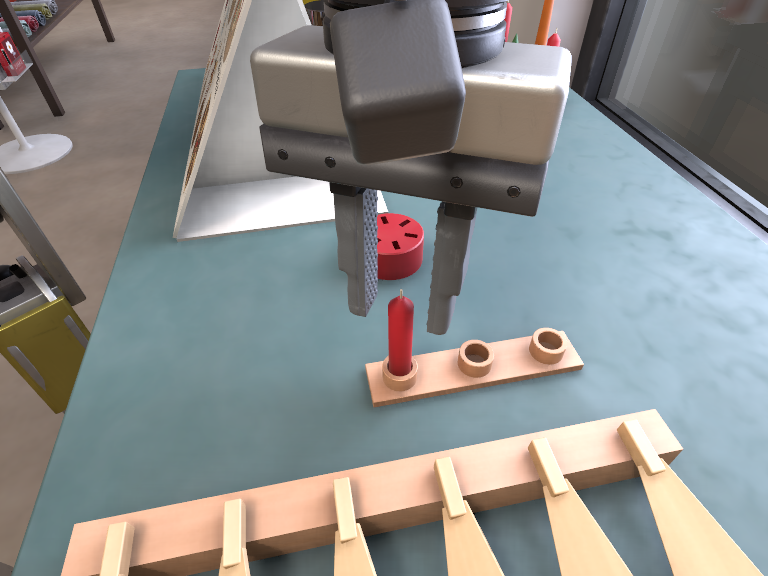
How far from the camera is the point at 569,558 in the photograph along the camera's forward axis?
204mm

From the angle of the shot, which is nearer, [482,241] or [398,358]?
[398,358]

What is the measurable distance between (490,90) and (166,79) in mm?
3271

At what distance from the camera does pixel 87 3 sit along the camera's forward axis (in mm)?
4224

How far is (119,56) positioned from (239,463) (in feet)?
12.379

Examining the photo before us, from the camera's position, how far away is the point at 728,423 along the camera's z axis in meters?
0.279

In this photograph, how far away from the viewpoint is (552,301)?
13.89 inches

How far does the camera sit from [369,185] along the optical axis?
0.604ft

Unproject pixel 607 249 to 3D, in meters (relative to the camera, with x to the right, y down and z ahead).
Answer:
(0.190, -0.033, 0.396)

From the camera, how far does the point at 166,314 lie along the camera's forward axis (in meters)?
0.349

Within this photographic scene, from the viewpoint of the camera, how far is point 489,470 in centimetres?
23.3

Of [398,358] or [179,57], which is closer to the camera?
[398,358]

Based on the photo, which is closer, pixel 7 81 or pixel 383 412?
pixel 383 412

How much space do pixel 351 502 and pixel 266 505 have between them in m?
0.043

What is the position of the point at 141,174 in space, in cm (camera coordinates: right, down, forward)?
(-106.7, -49.9, 205.0)

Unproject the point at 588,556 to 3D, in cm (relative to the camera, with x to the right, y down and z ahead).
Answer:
(8.8, 11.6, 20.1)

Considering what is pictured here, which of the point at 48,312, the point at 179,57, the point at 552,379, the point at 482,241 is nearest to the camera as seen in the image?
the point at 552,379

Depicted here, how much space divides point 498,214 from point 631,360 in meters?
0.179

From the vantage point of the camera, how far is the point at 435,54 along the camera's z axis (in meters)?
0.087

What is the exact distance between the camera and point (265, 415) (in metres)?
0.287

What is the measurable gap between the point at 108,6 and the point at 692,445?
5.344 meters

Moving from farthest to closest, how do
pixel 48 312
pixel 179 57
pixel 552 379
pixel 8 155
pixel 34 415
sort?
pixel 179 57, pixel 8 155, pixel 34 415, pixel 48 312, pixel 552 379

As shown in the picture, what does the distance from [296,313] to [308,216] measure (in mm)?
119
